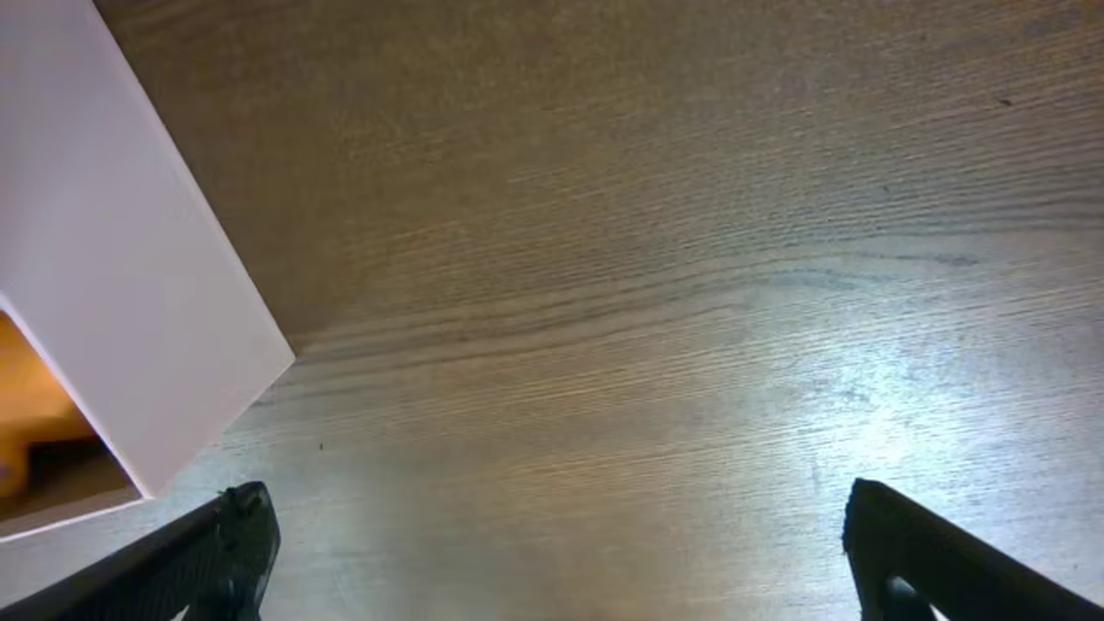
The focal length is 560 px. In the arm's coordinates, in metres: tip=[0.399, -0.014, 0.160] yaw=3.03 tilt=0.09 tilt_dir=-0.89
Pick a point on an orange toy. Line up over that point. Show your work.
Orange toy: at (40, 414)
Going straight down, the gripper lands at: (572, 250)
Error right in the image: about -0.224 m
Error up in the image: about -0.061 m
Image right, in the arm's axes = (cos(yaw), sin(yaw)) = (cos(3.03), sin(3.03)) = (-0.994, 0.111)
Image up, in the arm's axes = (-sin(yaw), cos(yaw)) = (-0.111, -0.994)
Move = error right * image right + error up * image up = -0.224 * (-0.994, 0.111) + (-0.061) * (-0.111, -0.994) = (0.229, 0.036) m
Goal = tip + move = (0.399, -0.014) + (0.229, 0.036) = (0.628, 0.022) m
Length of the move = sqrt(0.229^2 + 0.036^2) = 0.232 m
Lined up before moving (within 0.02 m)? 0.232 >= 0.02, so no
